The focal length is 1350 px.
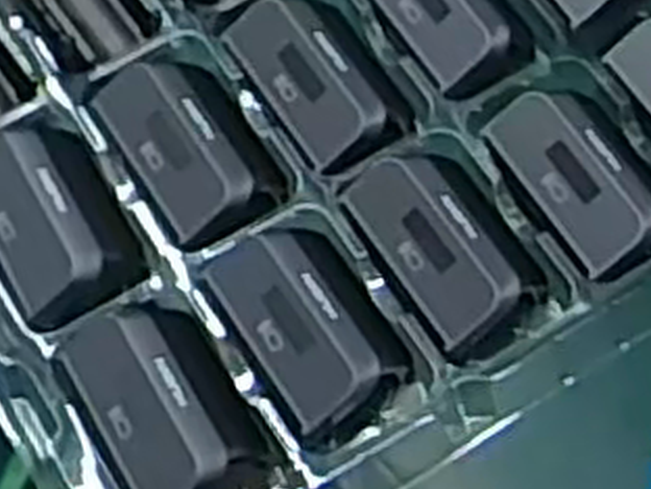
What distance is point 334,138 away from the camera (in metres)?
0.508

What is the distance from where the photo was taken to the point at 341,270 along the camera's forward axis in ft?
1.634

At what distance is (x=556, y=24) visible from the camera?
20.97 inches

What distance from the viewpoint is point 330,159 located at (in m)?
0.506

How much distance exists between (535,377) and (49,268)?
0.179 metres

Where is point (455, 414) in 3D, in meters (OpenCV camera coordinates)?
(0.045, 0.059, 0.468)

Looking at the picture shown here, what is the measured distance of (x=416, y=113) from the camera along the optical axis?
529 mm

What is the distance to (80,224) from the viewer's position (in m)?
0.501

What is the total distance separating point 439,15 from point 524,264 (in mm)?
107

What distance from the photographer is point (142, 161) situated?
516 mm

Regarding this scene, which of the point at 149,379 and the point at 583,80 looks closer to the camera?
the point at 149,379

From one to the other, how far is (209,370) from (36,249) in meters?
0.079

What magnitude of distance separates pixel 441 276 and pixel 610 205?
2.62 inches

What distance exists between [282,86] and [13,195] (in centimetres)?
10.8

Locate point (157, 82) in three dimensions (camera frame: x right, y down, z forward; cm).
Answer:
(-6.3, -6.1, 52.3)

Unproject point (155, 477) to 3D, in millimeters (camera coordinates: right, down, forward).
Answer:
(-57, 78, 457)

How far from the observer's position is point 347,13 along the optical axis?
55.1cm

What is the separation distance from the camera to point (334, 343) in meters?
0.465

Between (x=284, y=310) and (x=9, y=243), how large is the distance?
4.26 inches

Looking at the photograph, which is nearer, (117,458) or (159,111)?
(117,458)
